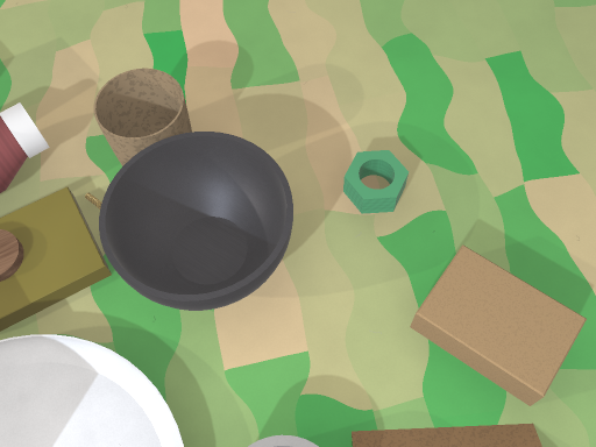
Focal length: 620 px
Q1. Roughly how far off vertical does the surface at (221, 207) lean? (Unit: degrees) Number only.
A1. 51

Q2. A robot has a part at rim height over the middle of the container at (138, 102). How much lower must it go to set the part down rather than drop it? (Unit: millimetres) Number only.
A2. 47

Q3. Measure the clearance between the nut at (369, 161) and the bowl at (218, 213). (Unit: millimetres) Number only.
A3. 42

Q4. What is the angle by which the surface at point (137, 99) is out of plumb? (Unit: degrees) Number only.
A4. 2

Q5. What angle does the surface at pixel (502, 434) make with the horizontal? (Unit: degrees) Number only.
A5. 26

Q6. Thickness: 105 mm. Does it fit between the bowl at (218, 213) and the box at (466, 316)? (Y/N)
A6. N

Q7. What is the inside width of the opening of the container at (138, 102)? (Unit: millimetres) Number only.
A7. 47

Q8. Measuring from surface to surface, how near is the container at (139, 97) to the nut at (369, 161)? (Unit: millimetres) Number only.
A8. 92

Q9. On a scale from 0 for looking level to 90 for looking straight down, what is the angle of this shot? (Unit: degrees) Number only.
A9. 62

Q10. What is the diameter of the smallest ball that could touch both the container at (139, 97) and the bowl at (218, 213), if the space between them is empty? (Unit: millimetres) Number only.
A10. 4

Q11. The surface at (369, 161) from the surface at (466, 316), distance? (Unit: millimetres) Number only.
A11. 106

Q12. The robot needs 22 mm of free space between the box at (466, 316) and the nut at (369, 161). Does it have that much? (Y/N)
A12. Y

